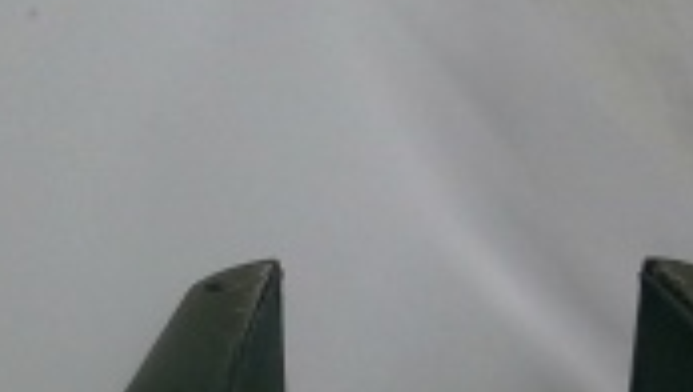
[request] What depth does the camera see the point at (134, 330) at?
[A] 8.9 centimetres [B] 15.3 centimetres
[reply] B
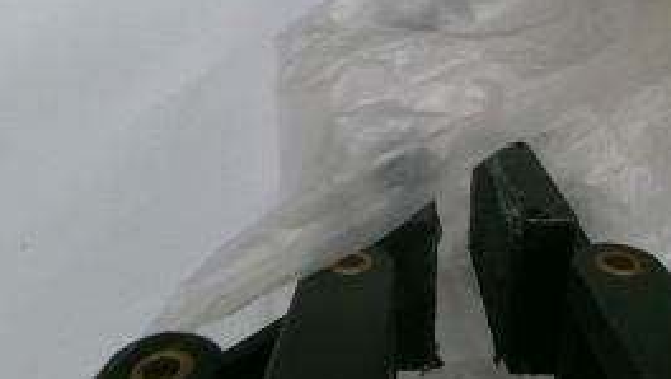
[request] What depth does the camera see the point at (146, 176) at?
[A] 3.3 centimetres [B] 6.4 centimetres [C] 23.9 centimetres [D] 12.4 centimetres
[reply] D
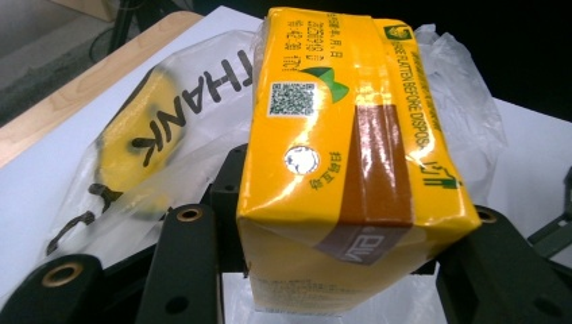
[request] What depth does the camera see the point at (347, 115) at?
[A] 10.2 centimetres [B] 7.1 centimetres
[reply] B
